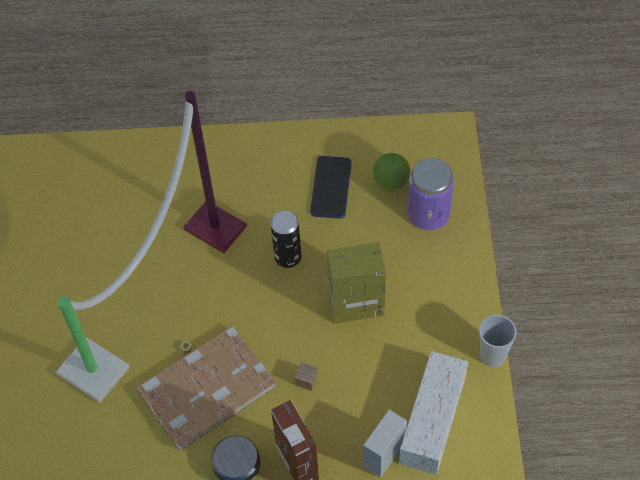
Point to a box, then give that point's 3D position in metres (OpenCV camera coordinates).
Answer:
[356,282], at (0.066, 0.077, 2.199)

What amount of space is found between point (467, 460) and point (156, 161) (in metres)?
0.894

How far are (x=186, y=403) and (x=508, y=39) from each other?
1899 mm

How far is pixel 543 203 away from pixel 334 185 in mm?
1067

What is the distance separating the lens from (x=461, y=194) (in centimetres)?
246.7

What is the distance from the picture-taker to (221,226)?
7.956ft

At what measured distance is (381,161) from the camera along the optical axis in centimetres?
243.6

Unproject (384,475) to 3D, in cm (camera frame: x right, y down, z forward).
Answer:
(11.4, 41.6, 215.8)

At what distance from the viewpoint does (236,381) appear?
2241 mm

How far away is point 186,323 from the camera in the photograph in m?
2.329

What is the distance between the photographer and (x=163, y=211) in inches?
86.56

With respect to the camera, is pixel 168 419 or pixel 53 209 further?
pixel 53 209

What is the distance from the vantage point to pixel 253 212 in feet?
8.065

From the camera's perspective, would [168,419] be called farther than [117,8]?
No

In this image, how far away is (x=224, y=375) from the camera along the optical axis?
2.248m

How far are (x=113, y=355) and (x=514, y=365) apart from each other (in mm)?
1216

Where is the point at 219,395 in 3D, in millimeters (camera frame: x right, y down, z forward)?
(-183, 284, 2227)

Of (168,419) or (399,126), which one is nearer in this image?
(168,419)
